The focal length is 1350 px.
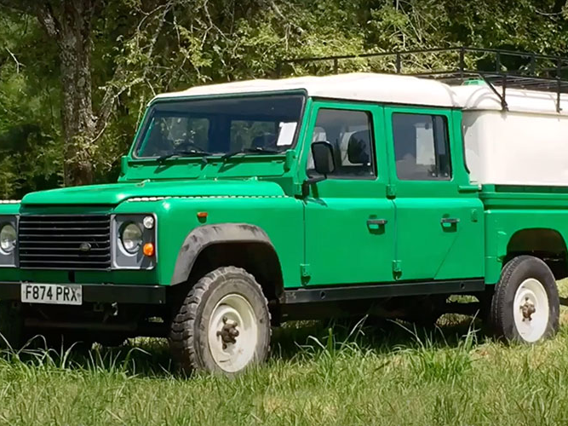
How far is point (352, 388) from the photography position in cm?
778

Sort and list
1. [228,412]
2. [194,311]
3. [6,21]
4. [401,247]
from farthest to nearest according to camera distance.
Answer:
[6,21] → [401,247] → [194,311] → [228,412]

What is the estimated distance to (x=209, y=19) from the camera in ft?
61.2

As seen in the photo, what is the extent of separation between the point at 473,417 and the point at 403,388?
1047 mm

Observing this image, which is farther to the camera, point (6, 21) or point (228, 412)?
point (6, 21)

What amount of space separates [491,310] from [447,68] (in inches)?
308

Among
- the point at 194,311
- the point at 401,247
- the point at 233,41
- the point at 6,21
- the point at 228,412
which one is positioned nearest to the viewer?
the point at 228,412

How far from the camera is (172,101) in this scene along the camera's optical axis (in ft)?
33.0

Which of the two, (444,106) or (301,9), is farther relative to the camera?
(301,9)

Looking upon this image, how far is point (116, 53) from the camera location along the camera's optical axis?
72.6ft

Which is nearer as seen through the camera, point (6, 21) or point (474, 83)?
point (474, 83)

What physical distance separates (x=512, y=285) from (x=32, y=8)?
1146cm

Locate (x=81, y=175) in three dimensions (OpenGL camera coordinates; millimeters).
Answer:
(-2936, 537, -19604)

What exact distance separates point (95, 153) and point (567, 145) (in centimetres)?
912

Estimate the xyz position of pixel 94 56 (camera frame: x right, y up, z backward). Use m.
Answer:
(-3.20, 2.63, -22.79)

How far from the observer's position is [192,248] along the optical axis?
27.1ft

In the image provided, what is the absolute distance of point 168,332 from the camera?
8593 mm

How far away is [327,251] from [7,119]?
36867mm

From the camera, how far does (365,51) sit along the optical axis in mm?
18647

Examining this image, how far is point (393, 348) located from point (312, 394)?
2.61m

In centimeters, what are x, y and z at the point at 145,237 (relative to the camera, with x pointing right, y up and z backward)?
(-84, -15, -816)

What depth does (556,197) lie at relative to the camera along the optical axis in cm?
1118

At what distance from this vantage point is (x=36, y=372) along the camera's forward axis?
27.7 ft
